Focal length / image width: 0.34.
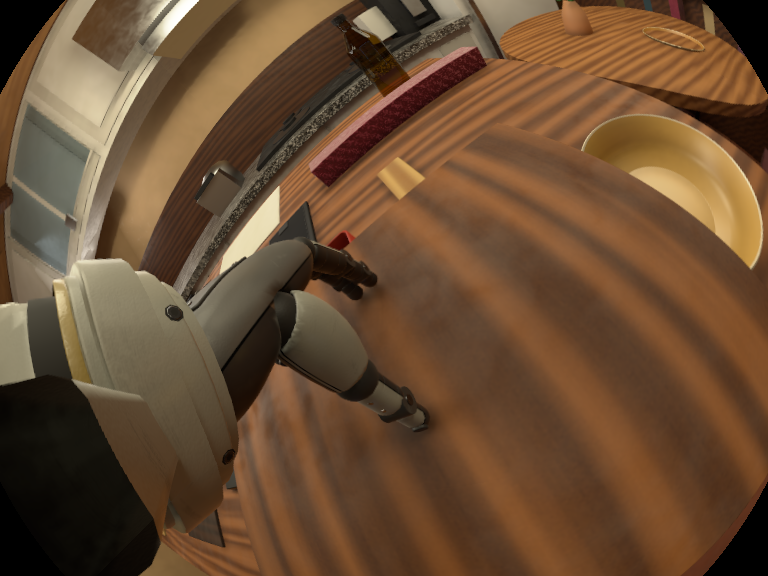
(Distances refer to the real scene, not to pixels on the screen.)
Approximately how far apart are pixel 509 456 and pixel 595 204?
151 mm

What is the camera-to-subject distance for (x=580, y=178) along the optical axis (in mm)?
131

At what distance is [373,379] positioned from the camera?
9.2 centimetres

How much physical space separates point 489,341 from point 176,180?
8.677ft

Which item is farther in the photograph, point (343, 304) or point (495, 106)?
point (495, 106)

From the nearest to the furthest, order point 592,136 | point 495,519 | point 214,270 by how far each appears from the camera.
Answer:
point 495,519 → point 592,136 → point 214,270

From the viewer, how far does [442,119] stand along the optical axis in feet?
1.191

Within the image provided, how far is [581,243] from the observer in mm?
116

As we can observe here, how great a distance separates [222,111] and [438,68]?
6.694 feet

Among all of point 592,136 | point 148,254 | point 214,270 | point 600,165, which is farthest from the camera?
point 148,254

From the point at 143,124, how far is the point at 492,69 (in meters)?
2.540

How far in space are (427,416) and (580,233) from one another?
13.3cm

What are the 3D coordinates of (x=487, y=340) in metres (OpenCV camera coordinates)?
(0.054, 0.027, 0.126)

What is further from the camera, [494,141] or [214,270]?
[214,270]

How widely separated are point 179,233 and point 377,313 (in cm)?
265.9

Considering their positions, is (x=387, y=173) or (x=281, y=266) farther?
(x=387, y=173)

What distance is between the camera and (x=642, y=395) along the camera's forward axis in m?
0.066

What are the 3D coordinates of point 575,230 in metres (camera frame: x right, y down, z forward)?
(0.113, -0.034, 0.121)

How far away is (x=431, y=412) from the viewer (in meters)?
0.124

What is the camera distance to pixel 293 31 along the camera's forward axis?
1.197 meters

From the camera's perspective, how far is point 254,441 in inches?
7.33

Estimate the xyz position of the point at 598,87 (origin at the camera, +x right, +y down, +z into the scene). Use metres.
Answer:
(0.308, -0.288, 0.197)

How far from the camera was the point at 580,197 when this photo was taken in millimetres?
126
